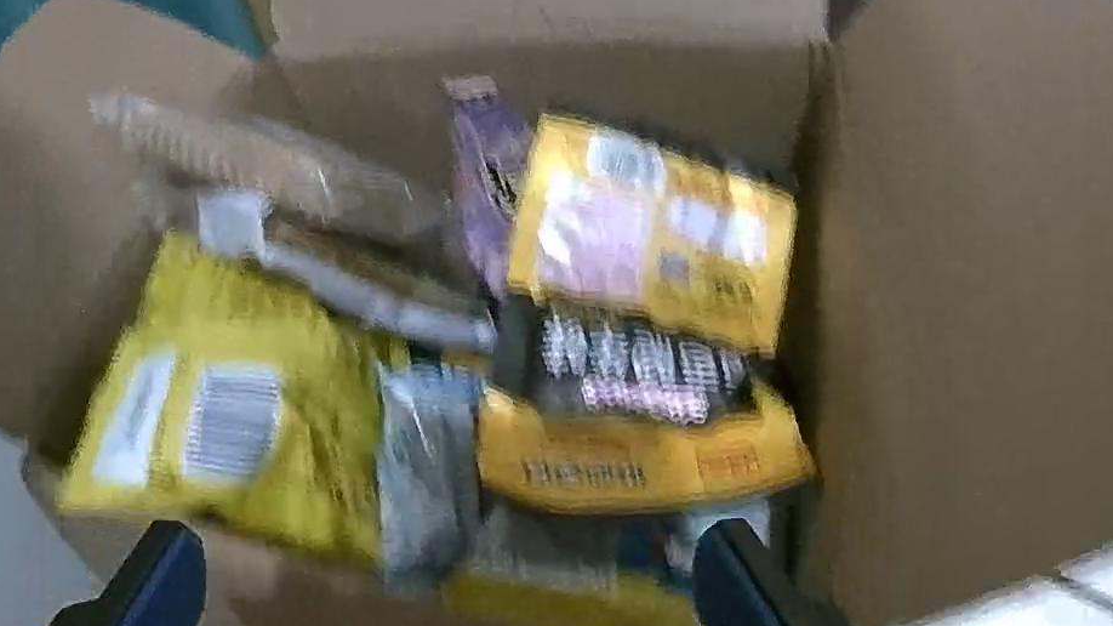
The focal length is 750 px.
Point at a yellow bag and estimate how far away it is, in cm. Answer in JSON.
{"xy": [233, 403], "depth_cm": 22.1}
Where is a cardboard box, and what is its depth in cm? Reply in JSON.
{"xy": [1028, 348], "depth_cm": 11.6}
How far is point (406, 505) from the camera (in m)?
0.24
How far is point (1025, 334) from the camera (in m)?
0.12
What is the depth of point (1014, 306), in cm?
12.4
